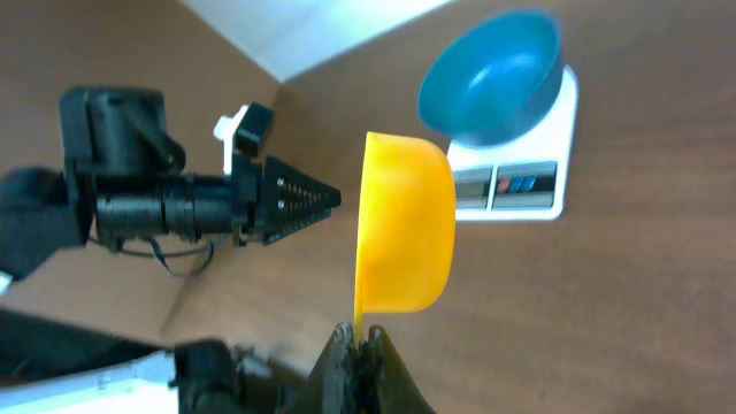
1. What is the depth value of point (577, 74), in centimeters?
45.6
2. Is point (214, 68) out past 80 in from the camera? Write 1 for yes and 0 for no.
0
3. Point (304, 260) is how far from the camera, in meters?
0.655
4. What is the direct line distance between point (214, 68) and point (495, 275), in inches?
37.9
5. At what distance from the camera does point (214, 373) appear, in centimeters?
41.5
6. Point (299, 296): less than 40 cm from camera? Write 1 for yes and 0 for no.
0
